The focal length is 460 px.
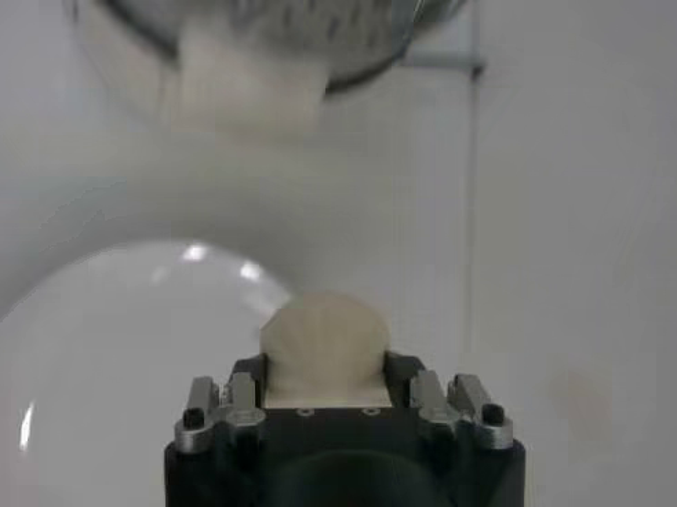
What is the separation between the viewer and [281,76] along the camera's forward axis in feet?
0.823

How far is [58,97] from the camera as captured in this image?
372 millimetres

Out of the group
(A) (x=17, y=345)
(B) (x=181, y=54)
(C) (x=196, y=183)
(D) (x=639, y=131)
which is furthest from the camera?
(D) (x=639, y=131)

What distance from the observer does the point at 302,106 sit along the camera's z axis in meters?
0.262

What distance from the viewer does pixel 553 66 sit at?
646 mm

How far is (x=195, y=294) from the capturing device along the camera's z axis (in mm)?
402

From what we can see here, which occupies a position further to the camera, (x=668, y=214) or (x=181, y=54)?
(x=668, y=214)

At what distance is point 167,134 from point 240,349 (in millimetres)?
211

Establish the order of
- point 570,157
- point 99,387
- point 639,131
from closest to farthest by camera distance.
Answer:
point 99,387 → point 570,157 → point 639,131

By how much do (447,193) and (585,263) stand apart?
9.81 inches

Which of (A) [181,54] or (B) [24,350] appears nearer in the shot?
(A) [181,54]

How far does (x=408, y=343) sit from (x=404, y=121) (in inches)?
9.96

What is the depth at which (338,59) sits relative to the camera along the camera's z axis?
25.8cm

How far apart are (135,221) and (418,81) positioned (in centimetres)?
35.5

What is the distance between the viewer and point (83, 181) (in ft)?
1.238

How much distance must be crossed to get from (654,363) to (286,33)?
0.737 meters

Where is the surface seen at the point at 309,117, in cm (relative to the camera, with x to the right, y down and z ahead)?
(-1.7, -7.9, 26.6)

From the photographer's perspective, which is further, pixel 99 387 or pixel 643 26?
pixel 643 26

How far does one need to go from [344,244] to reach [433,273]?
0.396 ft

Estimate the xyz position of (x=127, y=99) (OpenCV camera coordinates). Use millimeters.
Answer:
(-190, -138, 397)

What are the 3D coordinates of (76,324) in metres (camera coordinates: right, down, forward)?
(-0.216, 0.059, 0.358)

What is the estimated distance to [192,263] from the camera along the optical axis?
15.46 inches

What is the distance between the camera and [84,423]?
36.2 centimetres
